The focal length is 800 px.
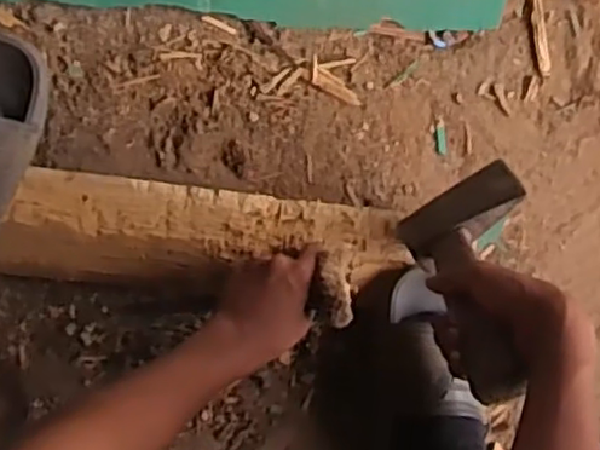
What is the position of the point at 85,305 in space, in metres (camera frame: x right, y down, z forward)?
(-0.199, 0.074, 0.745)

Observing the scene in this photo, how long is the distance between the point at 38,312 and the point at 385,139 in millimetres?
370

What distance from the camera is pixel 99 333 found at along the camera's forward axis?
0.739m

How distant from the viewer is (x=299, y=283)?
65.5cm

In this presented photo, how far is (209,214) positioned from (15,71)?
0.201m

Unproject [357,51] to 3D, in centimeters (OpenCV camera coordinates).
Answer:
(5.8, -17.6, 80.8)

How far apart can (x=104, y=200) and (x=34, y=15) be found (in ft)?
0.649

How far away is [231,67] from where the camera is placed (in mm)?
779

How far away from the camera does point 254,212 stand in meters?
0.724

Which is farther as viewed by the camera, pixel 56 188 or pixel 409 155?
pixel 409 155

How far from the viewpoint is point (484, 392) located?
0.530m

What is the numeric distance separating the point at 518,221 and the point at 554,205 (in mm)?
49

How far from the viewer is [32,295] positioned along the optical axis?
739 mm

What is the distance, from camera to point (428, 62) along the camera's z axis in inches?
32.17

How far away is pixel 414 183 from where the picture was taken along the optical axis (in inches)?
31.47

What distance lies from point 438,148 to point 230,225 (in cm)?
23.5

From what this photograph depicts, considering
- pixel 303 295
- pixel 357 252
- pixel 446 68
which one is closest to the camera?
pixel 303 295

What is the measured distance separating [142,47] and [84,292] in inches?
9.42

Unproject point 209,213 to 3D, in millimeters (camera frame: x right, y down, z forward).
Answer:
(-80, -10, 717)

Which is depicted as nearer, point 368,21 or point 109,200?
point 109,200

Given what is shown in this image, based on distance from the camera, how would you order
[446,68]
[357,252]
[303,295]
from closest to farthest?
[303,295] → [357,252] → [446,68]

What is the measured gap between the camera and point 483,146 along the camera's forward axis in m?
0.812

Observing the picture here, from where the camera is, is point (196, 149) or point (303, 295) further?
point (196, 149)
